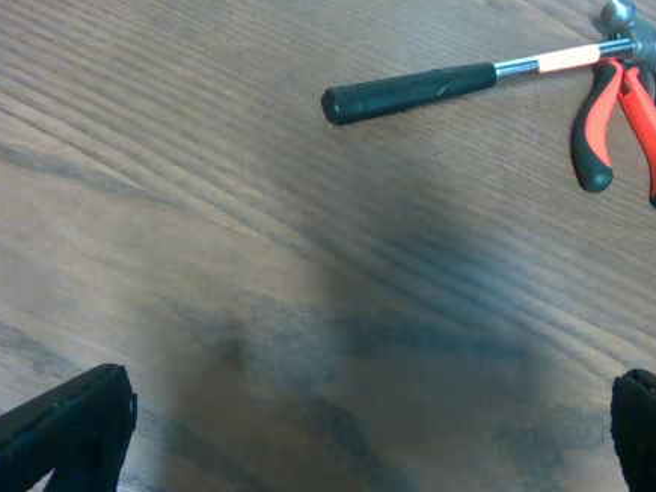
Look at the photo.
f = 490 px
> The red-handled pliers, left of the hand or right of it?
Right.
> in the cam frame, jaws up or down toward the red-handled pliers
Up.
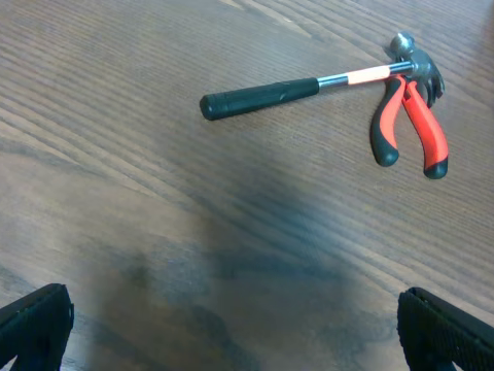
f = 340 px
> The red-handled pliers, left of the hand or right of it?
Right.
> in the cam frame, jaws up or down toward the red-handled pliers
Up.
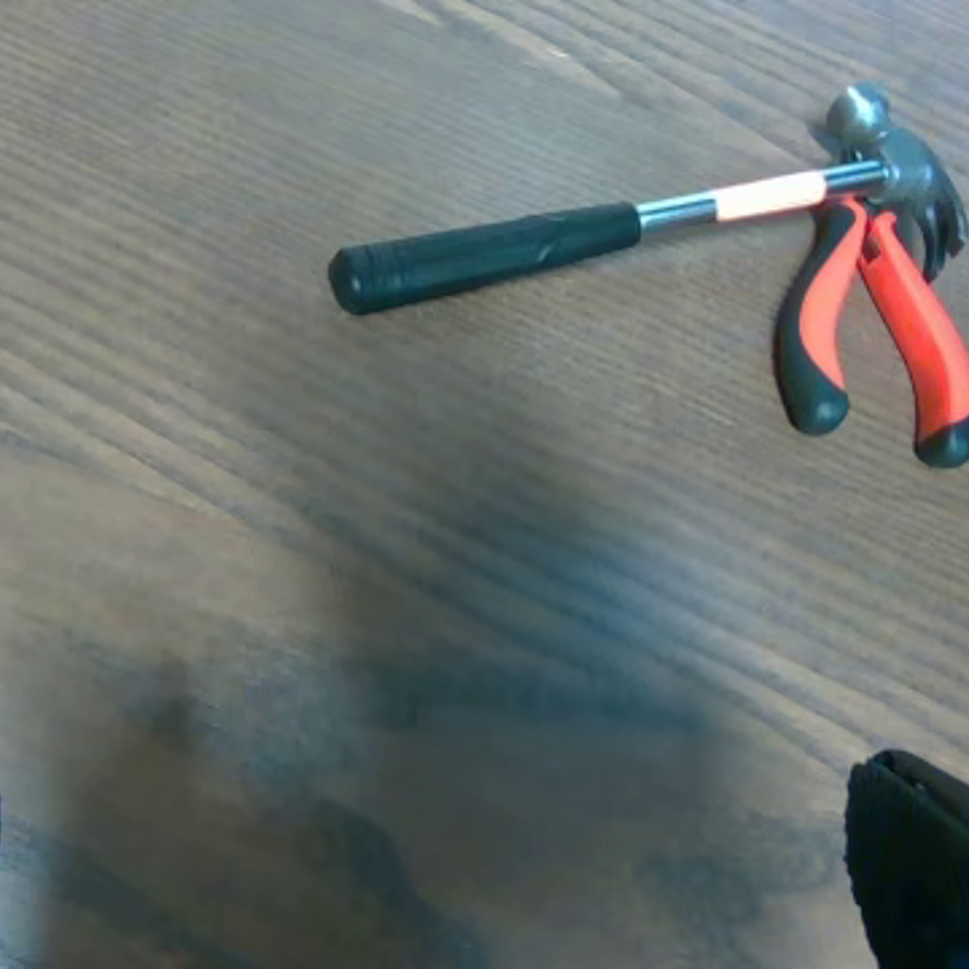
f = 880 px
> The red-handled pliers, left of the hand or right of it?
Right.
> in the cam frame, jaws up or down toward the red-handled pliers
Up.
